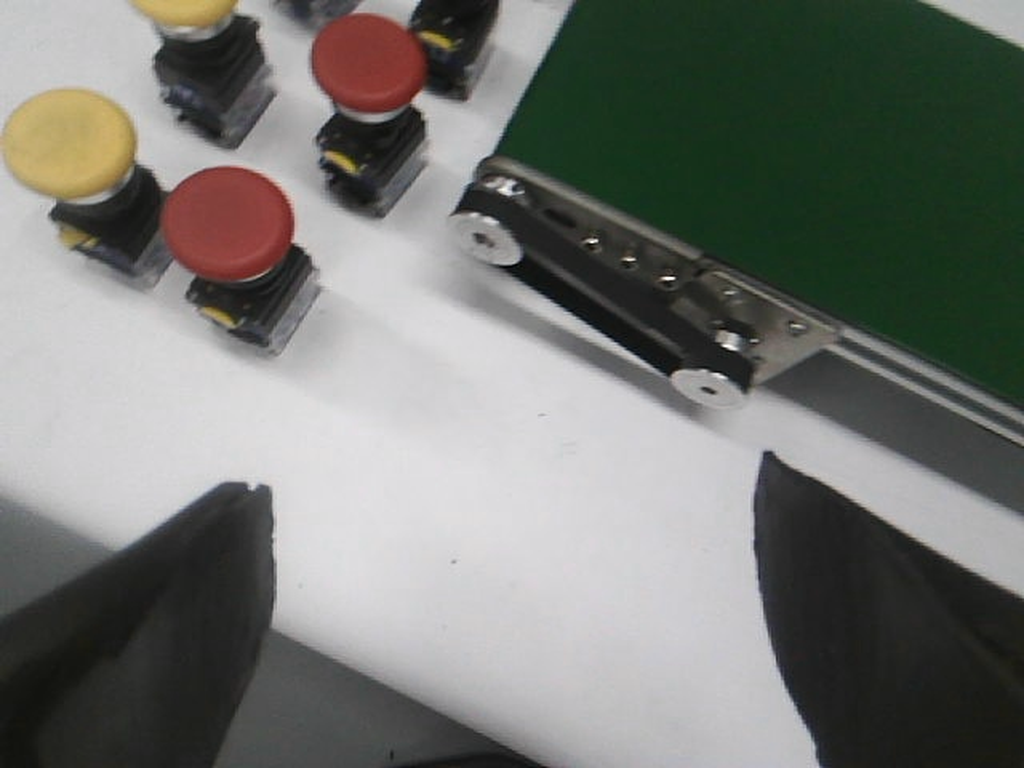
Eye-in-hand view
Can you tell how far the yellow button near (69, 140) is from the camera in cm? 23.9 cm
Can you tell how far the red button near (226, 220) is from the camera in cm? 24.1 cm
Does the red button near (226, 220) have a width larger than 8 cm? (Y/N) N
